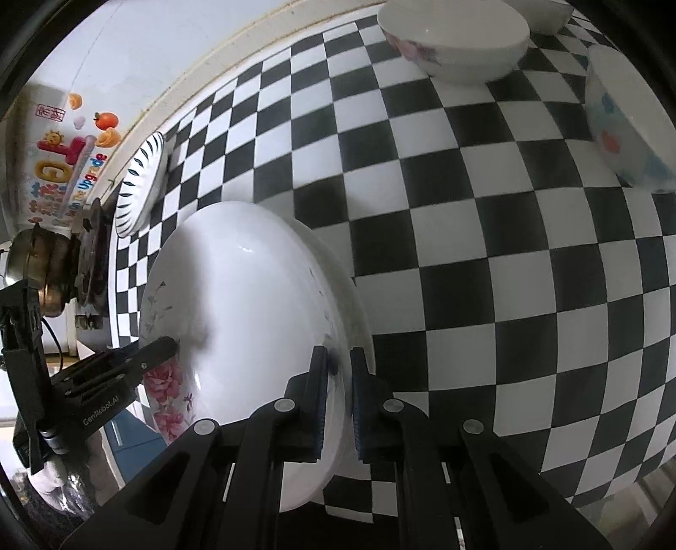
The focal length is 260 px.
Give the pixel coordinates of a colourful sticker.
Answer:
(63, 169)

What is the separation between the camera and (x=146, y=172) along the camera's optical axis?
0.325 metres

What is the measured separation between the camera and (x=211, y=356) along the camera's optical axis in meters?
0.183

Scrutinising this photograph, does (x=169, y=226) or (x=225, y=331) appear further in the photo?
(x=169, y=226)

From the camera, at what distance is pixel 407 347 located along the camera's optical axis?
149mm

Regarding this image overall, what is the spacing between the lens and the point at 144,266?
0.295 m

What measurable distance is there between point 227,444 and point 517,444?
16.8 centimetres

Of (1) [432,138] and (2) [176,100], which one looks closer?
(1) [432,138]

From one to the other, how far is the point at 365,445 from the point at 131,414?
0.510 metres

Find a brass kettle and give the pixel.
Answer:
(33, 270)

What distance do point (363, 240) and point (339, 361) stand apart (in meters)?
0.084

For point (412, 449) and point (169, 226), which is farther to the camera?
point (169, 226)

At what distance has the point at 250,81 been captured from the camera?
0.227 meters

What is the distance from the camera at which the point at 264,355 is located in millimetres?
163

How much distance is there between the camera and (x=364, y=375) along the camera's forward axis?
3.63 inches

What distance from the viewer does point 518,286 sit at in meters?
0.124

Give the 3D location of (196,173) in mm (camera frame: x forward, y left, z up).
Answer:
(250, 162, 131)

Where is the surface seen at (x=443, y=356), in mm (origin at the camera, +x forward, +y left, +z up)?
(141, -63, -41)

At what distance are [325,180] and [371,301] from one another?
0.093 metres
